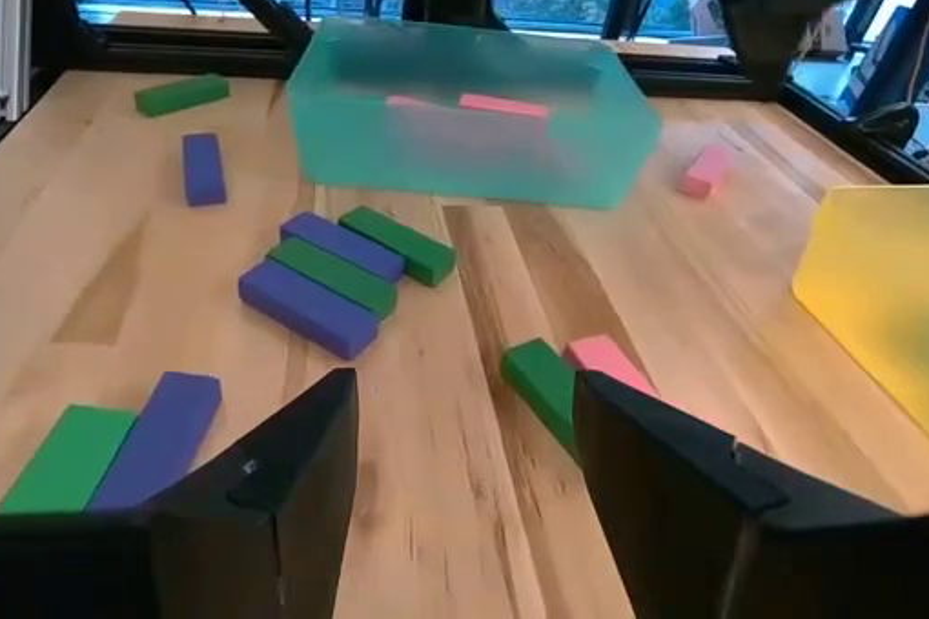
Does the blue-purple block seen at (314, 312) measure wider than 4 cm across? No
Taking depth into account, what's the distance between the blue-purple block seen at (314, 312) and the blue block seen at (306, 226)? 7.4 cm
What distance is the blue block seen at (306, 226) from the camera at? 35.3 cm
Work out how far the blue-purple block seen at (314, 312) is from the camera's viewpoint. 30.0 cm
